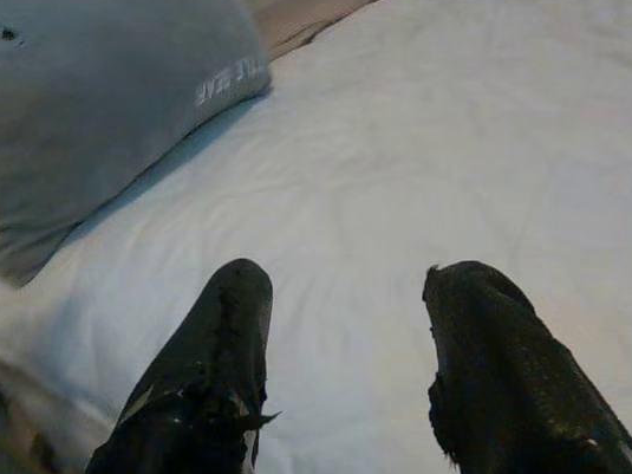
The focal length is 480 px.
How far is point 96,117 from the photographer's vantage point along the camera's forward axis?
398mm

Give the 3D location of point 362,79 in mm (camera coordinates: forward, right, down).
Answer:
(595, 57, -193)

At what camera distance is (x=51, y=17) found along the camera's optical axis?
1.219 ft

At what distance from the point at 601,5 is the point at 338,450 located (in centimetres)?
76.4

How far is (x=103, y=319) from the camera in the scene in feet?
1.163

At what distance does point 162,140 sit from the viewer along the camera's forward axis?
460 millimetres

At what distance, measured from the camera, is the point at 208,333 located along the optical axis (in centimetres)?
7.4

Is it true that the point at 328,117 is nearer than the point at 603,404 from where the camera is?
No

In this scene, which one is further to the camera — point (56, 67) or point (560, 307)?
point (56, 67)

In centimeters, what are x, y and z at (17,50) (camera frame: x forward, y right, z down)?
(35.5, -22.0, -13.7)

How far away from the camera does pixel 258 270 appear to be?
10.3 centimetres

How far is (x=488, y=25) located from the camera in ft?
2.312

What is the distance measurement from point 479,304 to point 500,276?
0.039 ft

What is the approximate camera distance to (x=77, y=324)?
14.20 inches

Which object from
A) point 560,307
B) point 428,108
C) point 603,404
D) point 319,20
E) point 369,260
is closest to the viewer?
point 603,404

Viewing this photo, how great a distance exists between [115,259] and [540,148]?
1.241 ft

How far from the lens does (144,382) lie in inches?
2.69

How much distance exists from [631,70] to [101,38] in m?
0.545

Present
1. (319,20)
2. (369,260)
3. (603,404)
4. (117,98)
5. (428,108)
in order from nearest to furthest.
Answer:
(603,404) → (369,260) → (117,98) → (428,108) → (319,20)

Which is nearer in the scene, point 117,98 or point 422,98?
point 117,98

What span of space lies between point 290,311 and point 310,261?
1.79 inches

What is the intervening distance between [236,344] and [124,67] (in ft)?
1.322

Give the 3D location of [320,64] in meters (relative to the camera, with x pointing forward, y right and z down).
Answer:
(0.652, 0.006, -0.233)
